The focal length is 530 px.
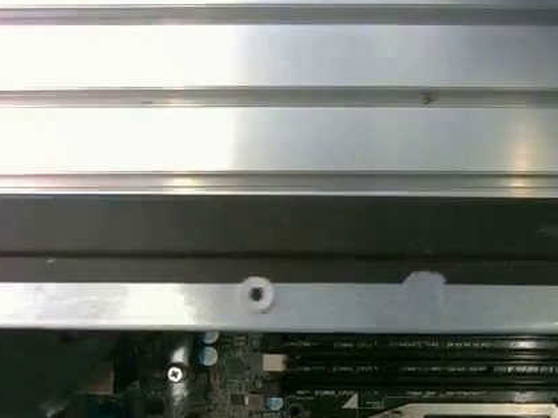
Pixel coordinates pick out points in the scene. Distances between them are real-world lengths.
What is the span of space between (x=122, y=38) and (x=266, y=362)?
168mm

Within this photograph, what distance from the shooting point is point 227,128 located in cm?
25.5

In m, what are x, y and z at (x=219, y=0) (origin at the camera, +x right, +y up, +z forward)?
(-0.028, 0.099, 0.263)

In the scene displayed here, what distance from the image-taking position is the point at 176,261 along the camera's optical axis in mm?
73

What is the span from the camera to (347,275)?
0.072m

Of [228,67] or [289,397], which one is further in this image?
[228,67]

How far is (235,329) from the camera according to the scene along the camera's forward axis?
73 mm

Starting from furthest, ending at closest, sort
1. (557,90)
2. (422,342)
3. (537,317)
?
(557,90)
(422,342)
(537,317)

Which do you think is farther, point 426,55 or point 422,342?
point 426,55

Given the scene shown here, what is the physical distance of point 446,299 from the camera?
0.232 feet

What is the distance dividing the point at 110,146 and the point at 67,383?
13.2cm

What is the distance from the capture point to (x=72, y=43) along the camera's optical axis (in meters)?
0.263

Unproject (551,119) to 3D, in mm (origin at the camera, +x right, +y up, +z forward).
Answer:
(129, 42, 247)

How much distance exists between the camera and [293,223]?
0.235 feet

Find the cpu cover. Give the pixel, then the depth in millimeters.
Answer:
(486,414), 206 millimeters

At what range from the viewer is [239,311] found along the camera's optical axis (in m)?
0.072

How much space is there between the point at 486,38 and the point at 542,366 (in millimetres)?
153

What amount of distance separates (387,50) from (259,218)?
0.675 ft
